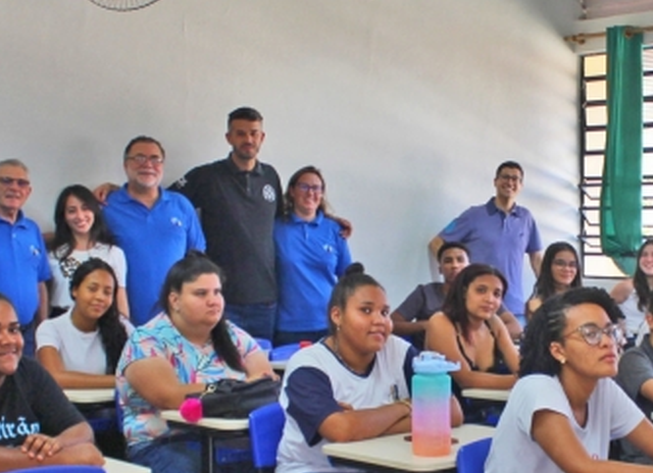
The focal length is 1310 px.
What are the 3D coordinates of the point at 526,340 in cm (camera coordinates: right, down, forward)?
(53, 27, 341)

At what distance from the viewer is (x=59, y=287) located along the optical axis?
6.85 meters

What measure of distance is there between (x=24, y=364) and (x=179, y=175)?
4035 mm

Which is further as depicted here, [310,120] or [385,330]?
[310,120]

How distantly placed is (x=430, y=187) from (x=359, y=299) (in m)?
5.22

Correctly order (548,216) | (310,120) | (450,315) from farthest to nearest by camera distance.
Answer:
(548,216)
(310,120)
(450,315)

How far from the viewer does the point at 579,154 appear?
34.0ft

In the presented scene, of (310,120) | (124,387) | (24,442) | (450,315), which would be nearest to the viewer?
(24,442)

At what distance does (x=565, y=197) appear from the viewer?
10234 mm

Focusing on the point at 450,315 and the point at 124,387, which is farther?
the point at 450,315

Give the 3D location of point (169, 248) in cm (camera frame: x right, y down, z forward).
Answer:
(-82, 7, 707)

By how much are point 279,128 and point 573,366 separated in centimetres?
514

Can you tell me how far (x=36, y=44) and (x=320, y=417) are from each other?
4.00 m

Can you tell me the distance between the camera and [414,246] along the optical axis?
9.05m

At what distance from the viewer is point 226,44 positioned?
806 cm

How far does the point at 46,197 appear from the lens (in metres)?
7.22

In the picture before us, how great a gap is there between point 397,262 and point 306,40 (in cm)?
160

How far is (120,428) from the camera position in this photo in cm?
475

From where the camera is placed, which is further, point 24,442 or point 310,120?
point 310,120

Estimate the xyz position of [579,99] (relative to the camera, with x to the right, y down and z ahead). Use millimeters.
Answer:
(2009, -1093, 10370)

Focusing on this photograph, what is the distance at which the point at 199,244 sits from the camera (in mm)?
7274

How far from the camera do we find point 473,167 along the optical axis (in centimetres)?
947

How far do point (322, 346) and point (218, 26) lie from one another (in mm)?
4280
